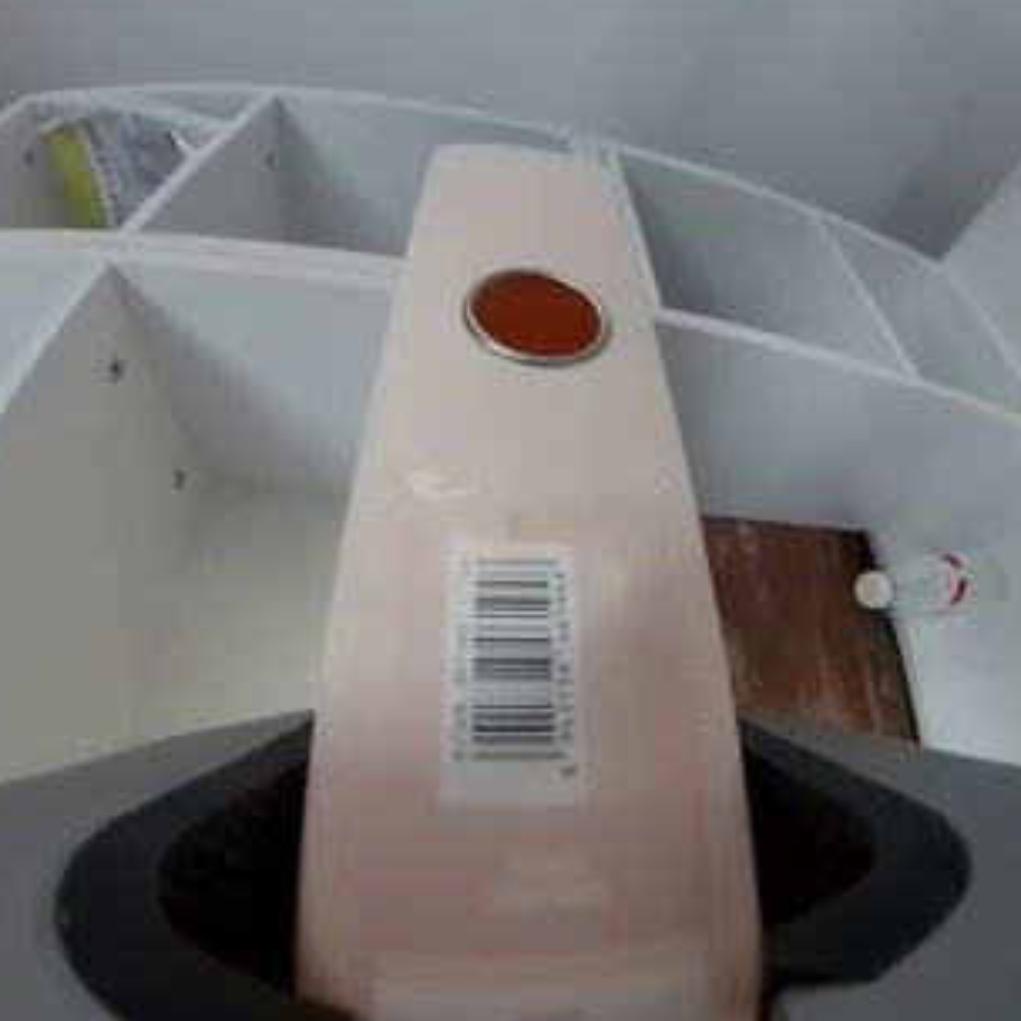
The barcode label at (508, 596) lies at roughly 9.5 centimetres from the camera.
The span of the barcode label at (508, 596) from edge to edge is 2.3 centimetres.
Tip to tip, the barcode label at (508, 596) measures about 4.7 centimetres.
